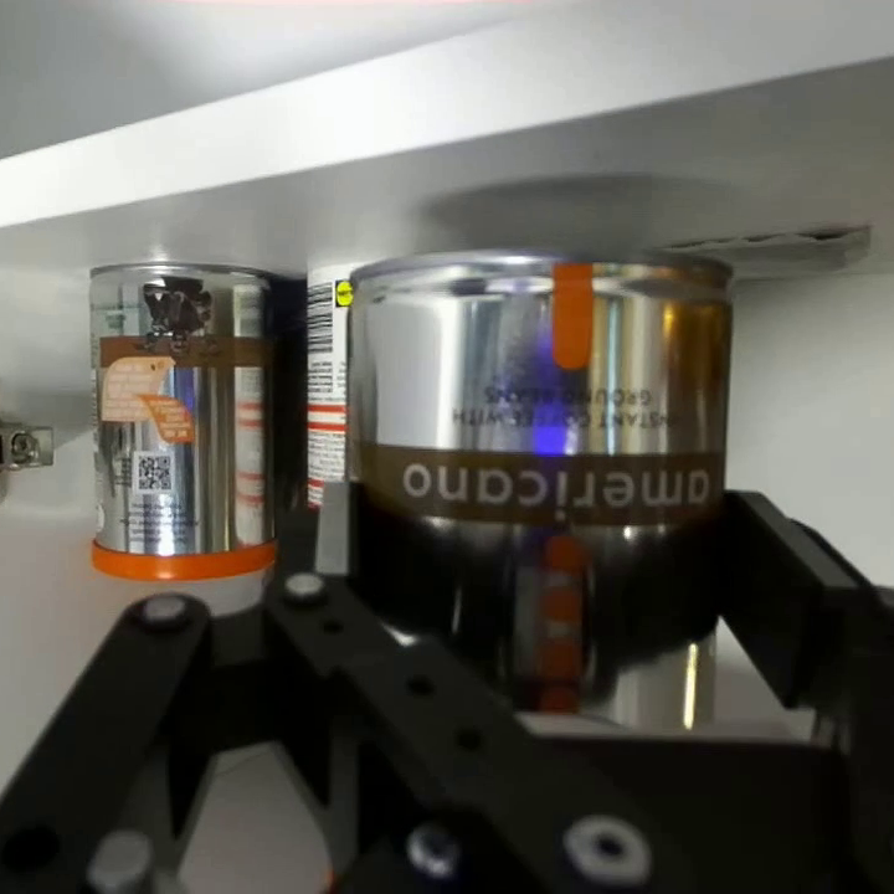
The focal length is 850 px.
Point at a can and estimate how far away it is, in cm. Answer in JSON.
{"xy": [538, 358], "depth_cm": 13.8}
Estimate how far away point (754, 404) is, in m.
0.365
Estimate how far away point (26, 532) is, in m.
0.337
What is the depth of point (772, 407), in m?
0.360
